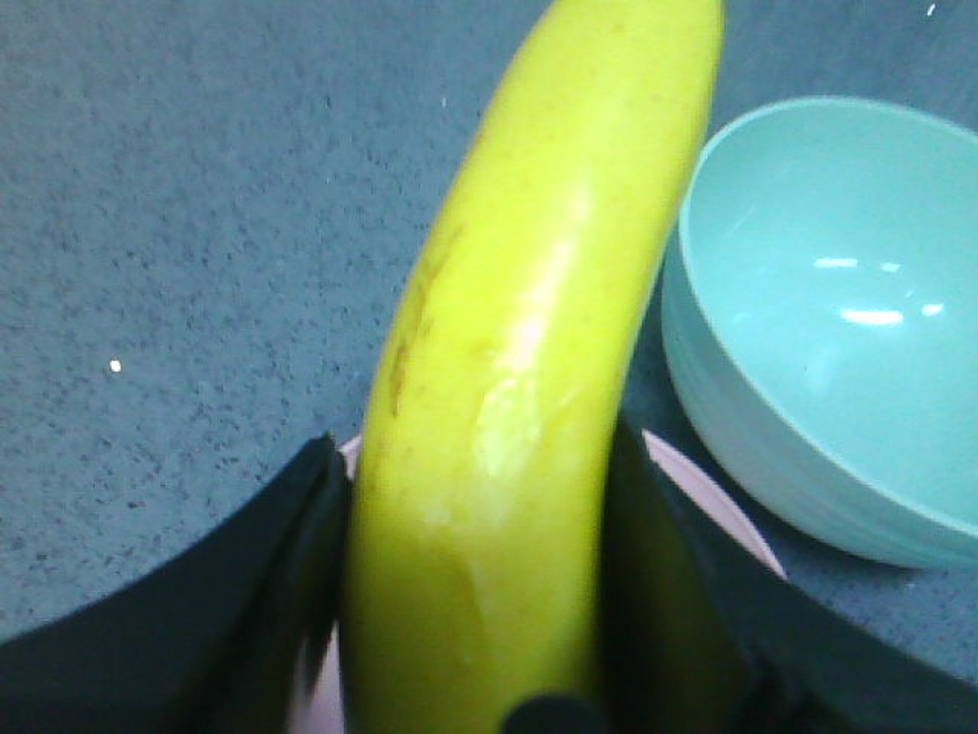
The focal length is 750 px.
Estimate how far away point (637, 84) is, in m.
0.118
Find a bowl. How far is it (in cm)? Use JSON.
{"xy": [819, 274], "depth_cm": 36.3}
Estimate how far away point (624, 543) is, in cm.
10.7
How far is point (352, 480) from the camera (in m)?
0.114
